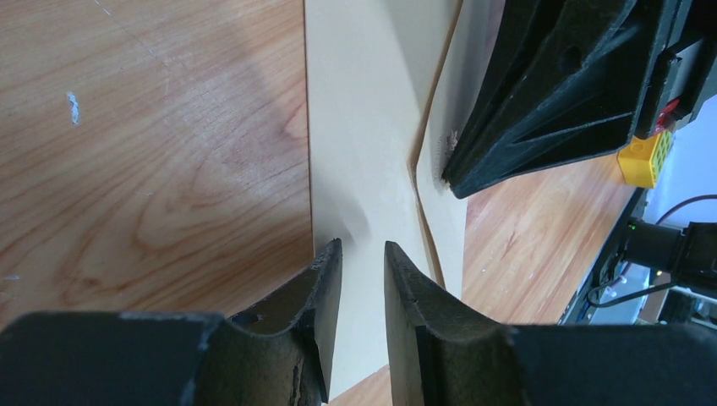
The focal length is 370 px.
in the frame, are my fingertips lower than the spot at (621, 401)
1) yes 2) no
2)

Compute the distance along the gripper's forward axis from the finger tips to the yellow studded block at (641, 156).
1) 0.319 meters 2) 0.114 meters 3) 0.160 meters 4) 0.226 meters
4)

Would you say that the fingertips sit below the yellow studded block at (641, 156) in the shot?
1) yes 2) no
1)

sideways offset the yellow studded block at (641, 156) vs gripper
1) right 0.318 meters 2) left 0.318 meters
1)

